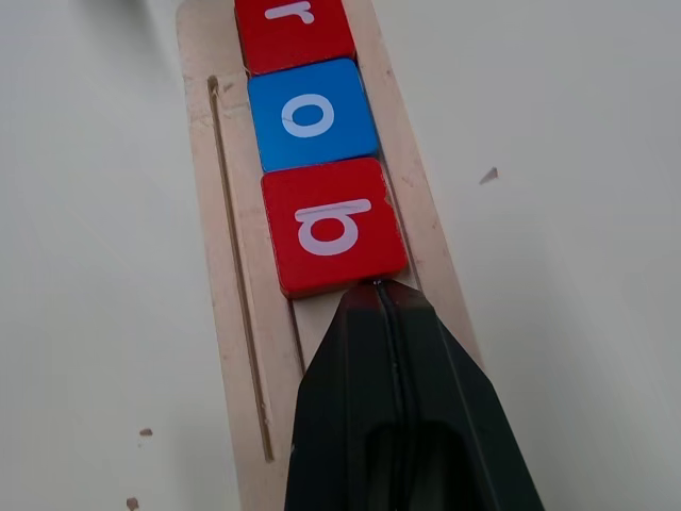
Of the pair pixel x=471, y=392 and pixel x=230, y=319, the one farther out is pixel x=230, y=319.
Pixel x=211, y=419 lies at a distance from pixel x=471, y=392 of about 6.2 cm.
Pixel x=211, y=419 has a depth from the camera of 9.7 cm.
The camera is separated from pixel x=560, y=220 by 10.8 cm.
From where the picture was taken, pixel x=367, y=233 is about 9.6 cm away.
